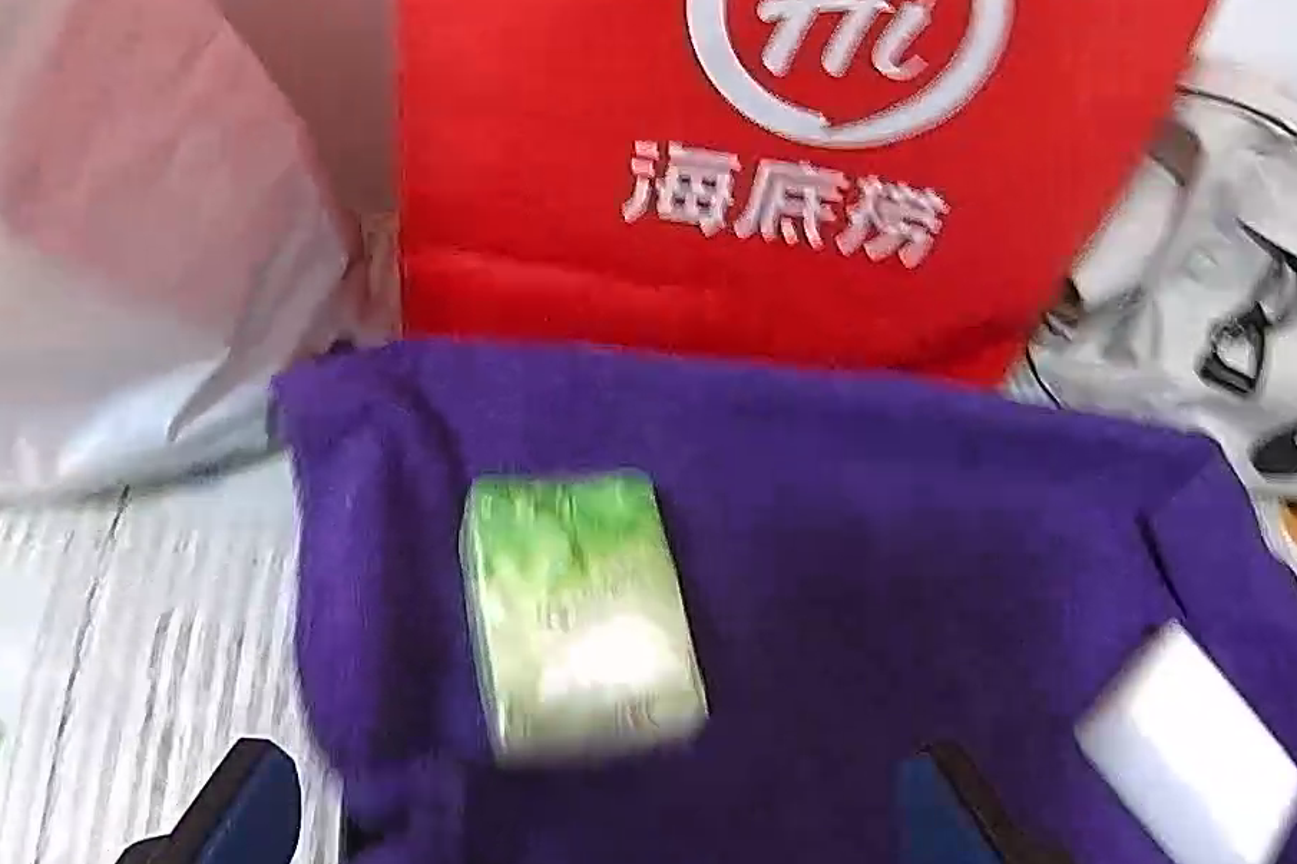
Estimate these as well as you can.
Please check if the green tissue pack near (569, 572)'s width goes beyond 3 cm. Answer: yes
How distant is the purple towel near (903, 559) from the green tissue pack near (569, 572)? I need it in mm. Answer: 121 mm
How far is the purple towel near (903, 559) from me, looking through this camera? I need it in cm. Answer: 28.4 cm
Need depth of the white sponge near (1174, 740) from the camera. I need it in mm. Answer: 229 mm
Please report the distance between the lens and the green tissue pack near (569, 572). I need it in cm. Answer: 23.4 cm
